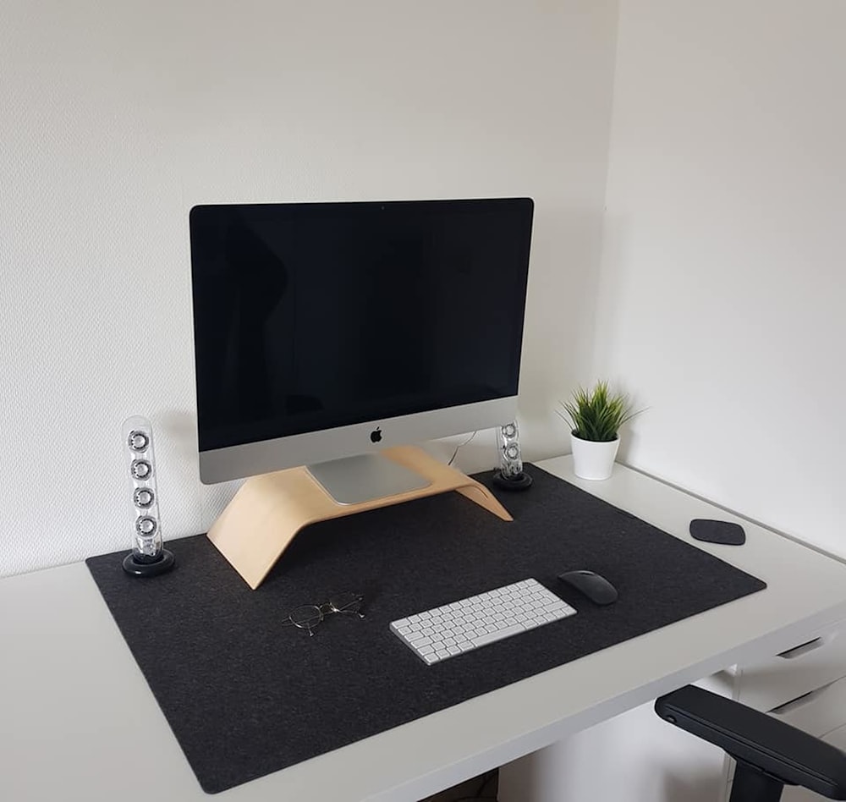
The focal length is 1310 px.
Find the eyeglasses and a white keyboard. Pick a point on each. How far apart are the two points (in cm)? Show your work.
Eyeglasses: pixel (324, 610), depth ≈ 206.4 cm
White keyboard: pixel (479, 620), depth ≈ 202.4 cm
Gap in the image plane ≈ 24.3 cm
Depth gap = 206.4 − 202.4 = 4.0 cm
Total distance = √(gap in the image plane² + depth gap²) = √(24.3² + 4.0²) = 24.6 cm
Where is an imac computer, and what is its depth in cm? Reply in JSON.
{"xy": [352, 332], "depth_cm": 217.8}
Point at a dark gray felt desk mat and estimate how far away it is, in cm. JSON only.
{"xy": [362, 665], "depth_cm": 192.4}
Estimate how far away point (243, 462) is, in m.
2.115
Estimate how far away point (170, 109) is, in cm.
214.2
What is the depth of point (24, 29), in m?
2.012
